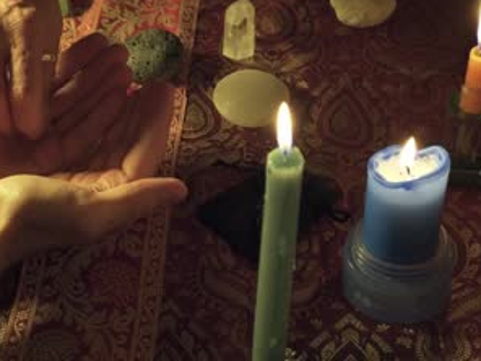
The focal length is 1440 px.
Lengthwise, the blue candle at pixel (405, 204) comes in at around 0.079 m.
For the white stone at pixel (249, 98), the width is 0.059 m.
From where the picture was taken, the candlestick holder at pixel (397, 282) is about 0.954 m away.
